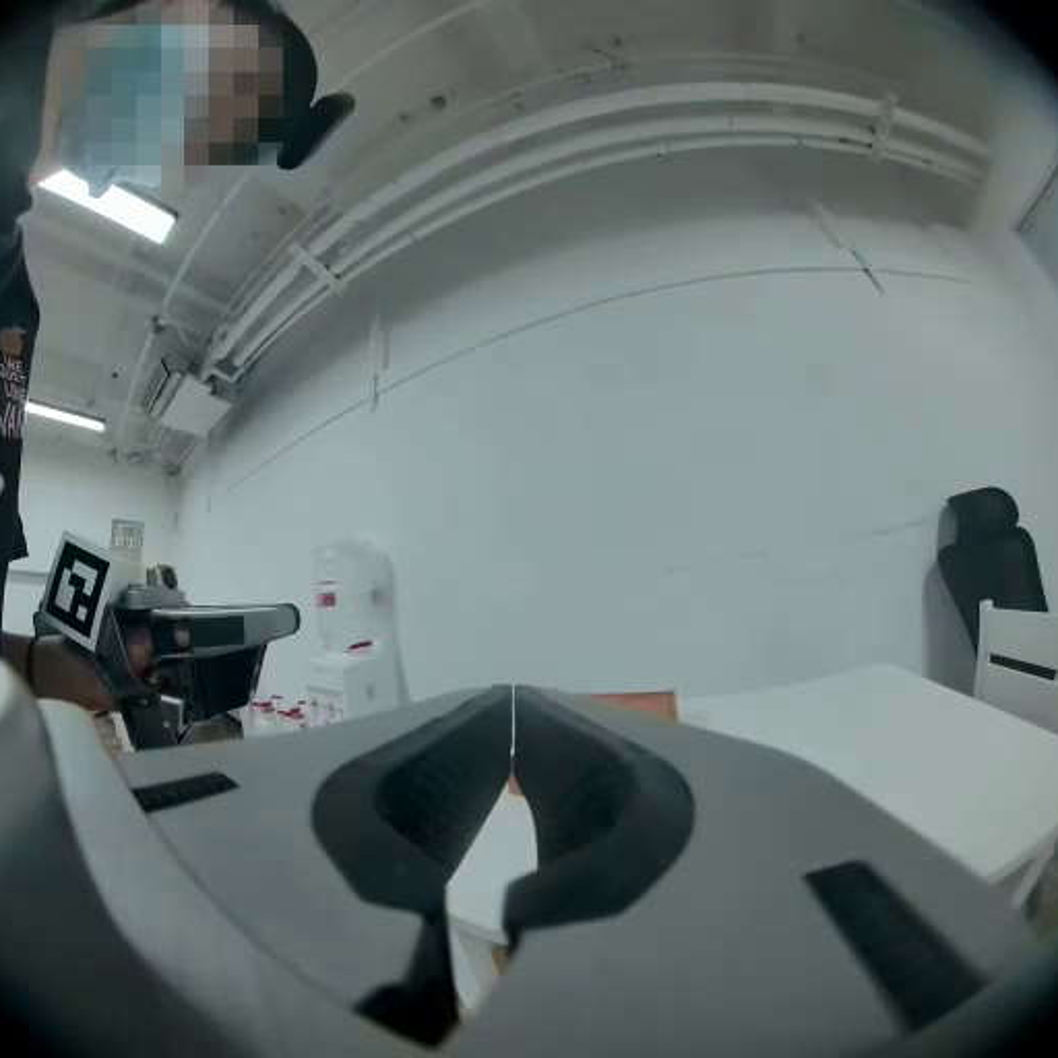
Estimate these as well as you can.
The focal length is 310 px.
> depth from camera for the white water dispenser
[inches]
40.2
